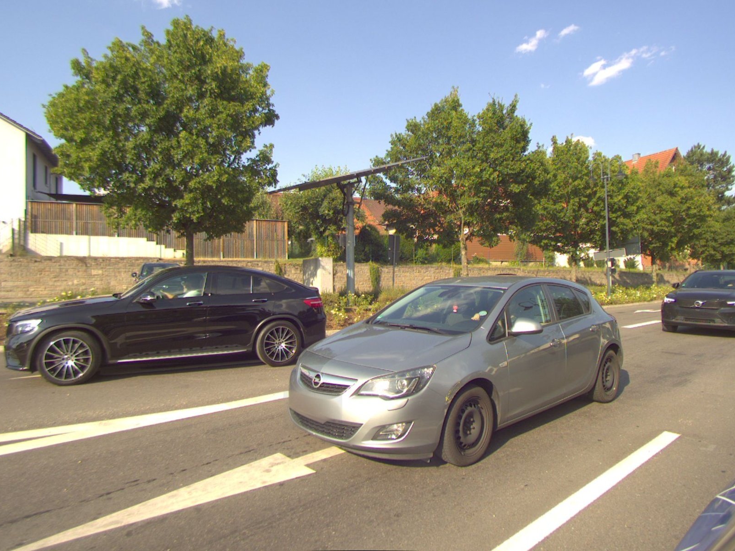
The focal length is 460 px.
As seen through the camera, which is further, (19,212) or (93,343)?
(19,212)

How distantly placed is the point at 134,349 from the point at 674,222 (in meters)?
36.2

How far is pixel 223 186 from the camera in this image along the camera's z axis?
1131cm

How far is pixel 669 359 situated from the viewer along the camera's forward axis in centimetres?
783

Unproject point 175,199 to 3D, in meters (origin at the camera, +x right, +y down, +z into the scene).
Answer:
(-4.68, -1.78, 11.07)

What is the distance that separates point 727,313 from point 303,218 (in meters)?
22.5

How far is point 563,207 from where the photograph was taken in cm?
2457

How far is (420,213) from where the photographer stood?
65.5ft

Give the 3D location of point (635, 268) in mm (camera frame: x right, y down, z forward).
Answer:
(25393, -664, 43370)

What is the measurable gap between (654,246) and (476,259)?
12.5m

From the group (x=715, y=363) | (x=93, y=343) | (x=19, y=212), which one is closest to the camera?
(x=93, y=343)

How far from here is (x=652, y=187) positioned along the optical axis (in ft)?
96.0

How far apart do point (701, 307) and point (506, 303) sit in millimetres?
9717

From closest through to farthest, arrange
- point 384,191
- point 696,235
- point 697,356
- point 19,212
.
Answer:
point 697,356, point 384,191, point 19,212, point 696,235

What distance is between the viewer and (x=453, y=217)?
1969 cm

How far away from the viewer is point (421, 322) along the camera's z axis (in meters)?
4.39

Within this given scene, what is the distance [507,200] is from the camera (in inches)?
688

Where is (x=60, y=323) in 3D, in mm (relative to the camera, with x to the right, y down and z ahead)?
(-3989, 595, 5904)

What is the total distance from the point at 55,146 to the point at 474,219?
13248mm

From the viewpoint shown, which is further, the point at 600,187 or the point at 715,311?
the point at 600,187

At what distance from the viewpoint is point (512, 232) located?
1766 cm

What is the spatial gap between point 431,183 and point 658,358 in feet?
36.5

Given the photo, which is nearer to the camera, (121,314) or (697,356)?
(121,314)
